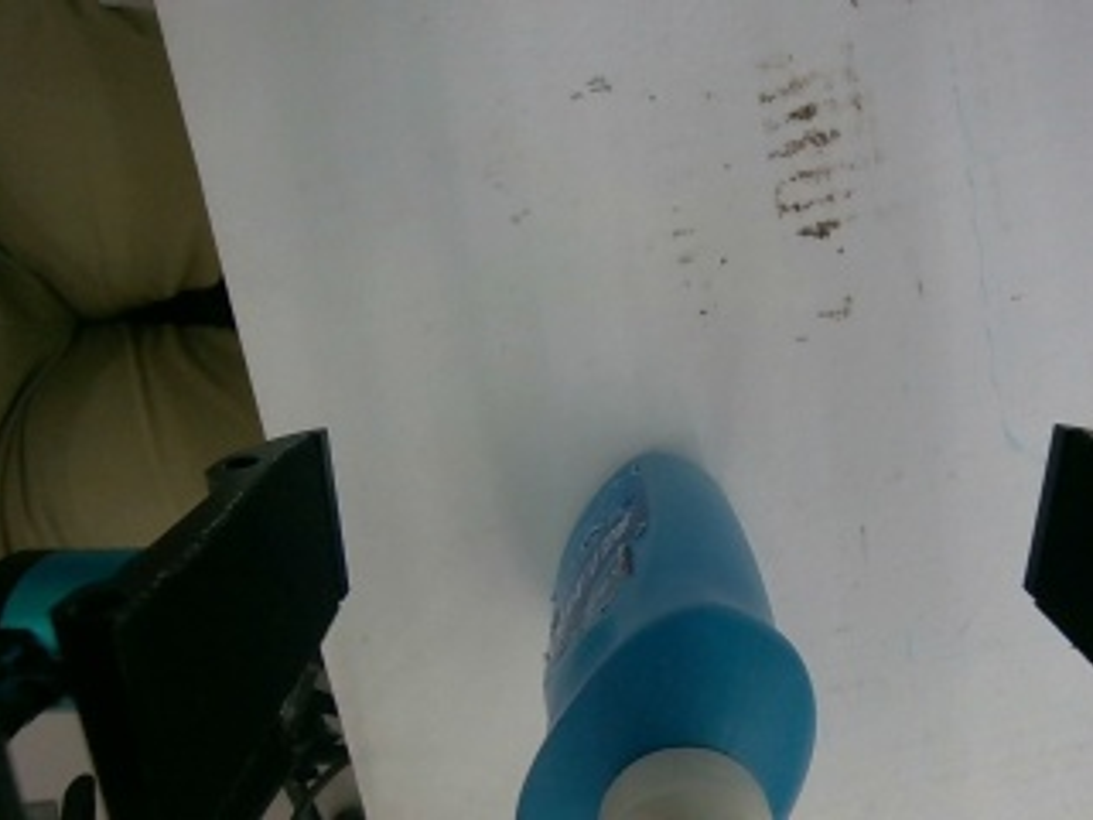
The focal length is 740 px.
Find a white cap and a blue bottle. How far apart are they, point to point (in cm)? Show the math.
White cap: pixel (681, 784), depth ~ 13.0 cm
Blue bottle: pixel (678, 681), depth ~ 14.8 cm
Gap in the image plane ~ 1.2 cm
Depth gap = 14.8 - 13.0 = 1.8 cm
Total distance = sqrt(gap in the image plane**2 + depth gap**2) = sqrt(1.2**2 + 1.8**2) = 2.2 cm
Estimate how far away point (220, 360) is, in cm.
48.5
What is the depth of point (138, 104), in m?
0.415
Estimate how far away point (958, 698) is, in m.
0.323
